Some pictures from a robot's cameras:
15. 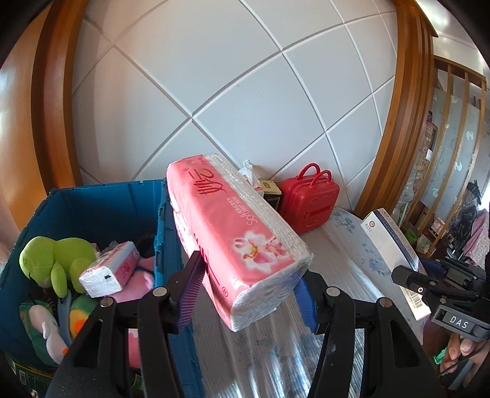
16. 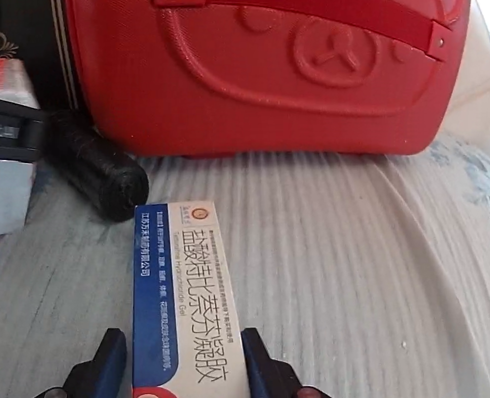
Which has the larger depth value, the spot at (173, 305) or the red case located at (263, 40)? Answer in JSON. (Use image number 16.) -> {"value": "red case located at (263, 40)"}
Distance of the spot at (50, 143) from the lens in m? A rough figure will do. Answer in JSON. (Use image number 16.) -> {"value_m": 0.18}
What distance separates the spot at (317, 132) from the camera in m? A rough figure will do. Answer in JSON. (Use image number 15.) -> {"value_m": 0.77}
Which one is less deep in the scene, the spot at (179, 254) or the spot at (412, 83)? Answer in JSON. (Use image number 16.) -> {"value": "spot at (179, 254)"}
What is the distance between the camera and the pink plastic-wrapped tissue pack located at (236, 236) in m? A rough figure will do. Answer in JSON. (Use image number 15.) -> {"value_m": 0.09}
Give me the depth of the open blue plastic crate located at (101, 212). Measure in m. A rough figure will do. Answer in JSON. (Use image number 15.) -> {"value_m": 0.45}
